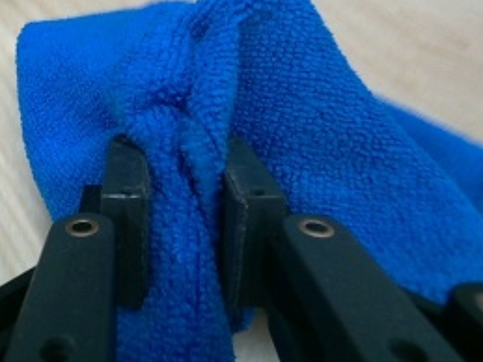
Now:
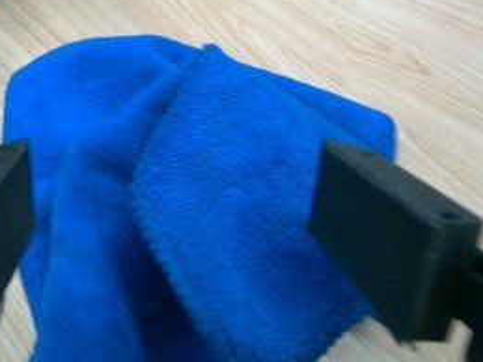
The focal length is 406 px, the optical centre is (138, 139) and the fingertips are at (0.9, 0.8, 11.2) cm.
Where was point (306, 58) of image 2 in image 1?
[363, 54]
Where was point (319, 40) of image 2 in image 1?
[378, 30]
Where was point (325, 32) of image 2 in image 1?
[385, 20]
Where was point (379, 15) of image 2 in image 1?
[453, 0]
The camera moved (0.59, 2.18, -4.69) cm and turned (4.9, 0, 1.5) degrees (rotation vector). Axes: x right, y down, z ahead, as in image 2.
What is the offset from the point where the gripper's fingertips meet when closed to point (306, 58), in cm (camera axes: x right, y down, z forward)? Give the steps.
In image 1: (363, 54)
Lens distortion: small
Without the rotation = (363, 54) rotated by (-4.9, 0, -1.5) degrees = (358, 84)
Parallax in x = 358 - 306 = 52 px
Pixels from centre = 358 - 138 = 220 px
Depth = (focal length * move right - pixels from centre * move ahead) / parallax = (406 * 0.59 - 220 * (-4.69)) / 52 = (239.54 - (-1031.8)) / 52 = 1271.34 / 52 = 24.4 cm
Right of the camera = (x - centre x) * depth / focal length = (306 - 138) * 24.4 / 406 = 10.1 cm
Down from the camera = (y - centre y) * depth / focal length = (58 - 139) * 24.4 / 406 = -4.9 cm
Offset = (right, down, depth) - fingertips = (10.1, -4.9, 24.4) - (0.9, 0.8, 11.2) = (9.2, -5.7, 13.2) cm
Between the fingers? no
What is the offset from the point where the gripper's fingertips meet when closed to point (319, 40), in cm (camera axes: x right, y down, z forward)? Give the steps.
In image 1: (378, 30)
Lens distortion: small
Without the rotation = (378, 30) rotated by (-4.9, 0, -1.5) degrees = (371, 60)
Parallax in x = 371 - 319 = 52 px
Pixels from centre = 371 - 138 = 233 px
Depth = (focal length * move right - pixels from centre * move ahead) / parallax = (406 * 0.59 - 233 * (-4.69)) / 52 = (239.54 - (-1092.77)) / 52 = 1332.31 / 52 = 25.6 cm
Right of the camera = (x - centre x) * depth / focal length = (319 - 138) * 25.6 / 406 = 11.4 cm
Down from the camera = (y - centre y) * depth / focal length = (40 - 139) * 25.6 / 406 = -6.2 cm
Offset = (right, down, depth) - fingertips = (11.4, -6.2, 25.6) - (0.9, 0.8, 11.2) = (10.5, -7.0, 14.4) cm
Between the fingers? no
